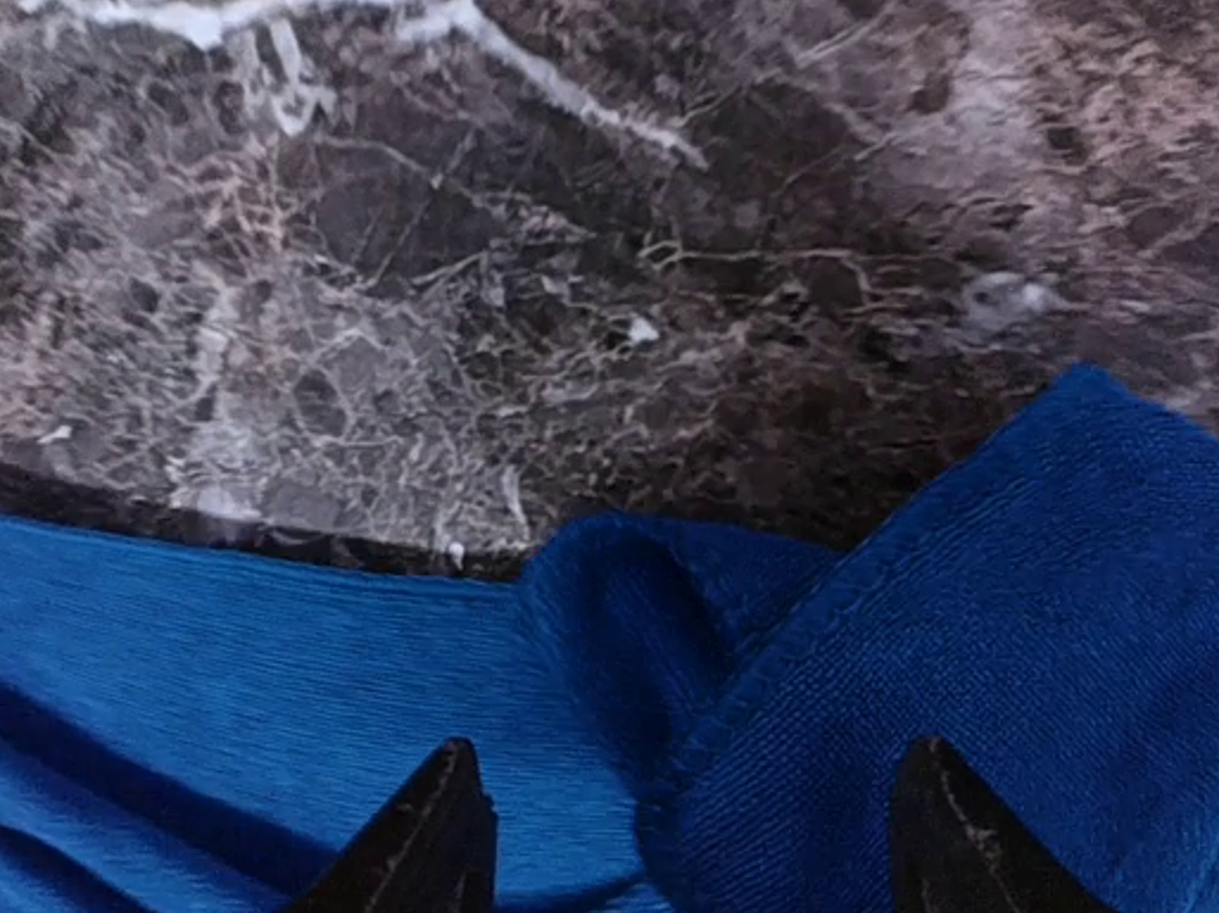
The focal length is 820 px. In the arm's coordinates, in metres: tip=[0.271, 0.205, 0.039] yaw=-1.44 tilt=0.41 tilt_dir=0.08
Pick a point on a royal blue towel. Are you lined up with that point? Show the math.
Royal blue towel: at (1115, 605)
Where the gripper would land: (690, 755)
Offset right in the image ≈ 0.063 m
Offset up in the image ≈ 0.016 m
Image right, in the arm's axes = (cos(yaw), sin(yaw)) = (cos(-1.44), sin(-1.44)) = (0.130, -0.991)
Image up, in the arm's axes = (-sin(yaw), cos(yaw)) = (0.991, 0.130)
Move = offset right × image right + offset up × image up = 0.063 × (0.130, -0.991) + 0.016 × (0.991, 0.130) = (0.024, -0.060) m
New position = tip + move = (0.271, 0.205) + (0.024, -0.060) = (0.295, 0.145) m
Distance to move = √(0.024² + (-0.060)²) = 0.065 m
Lined up (within 0.02 m)? 0.065 ≥ 0.02, so no
